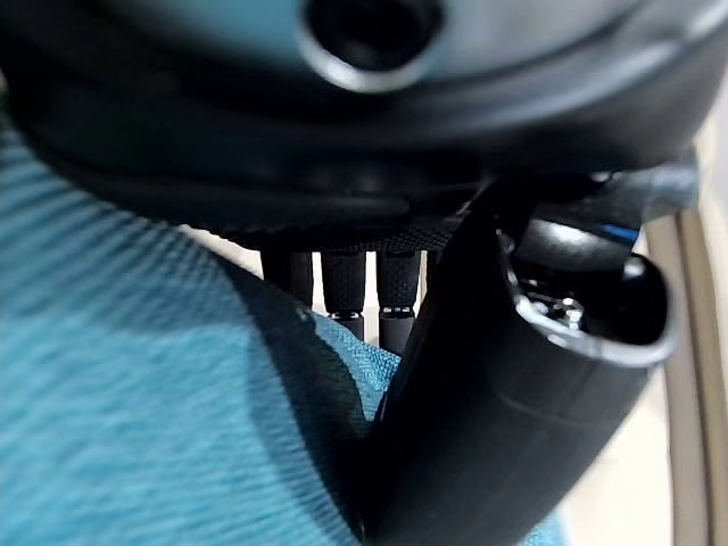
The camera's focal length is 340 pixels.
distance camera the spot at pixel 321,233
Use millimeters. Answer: Roughly 85 mm.
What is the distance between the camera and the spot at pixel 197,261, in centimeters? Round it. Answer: The depth is 6 cm.
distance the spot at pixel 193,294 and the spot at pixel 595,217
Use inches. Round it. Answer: roughly 3 in
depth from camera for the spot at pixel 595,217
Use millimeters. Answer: 62 mm or so.
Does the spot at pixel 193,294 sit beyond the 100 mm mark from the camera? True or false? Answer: False
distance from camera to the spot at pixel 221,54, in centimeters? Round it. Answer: 5 cm, roughly.
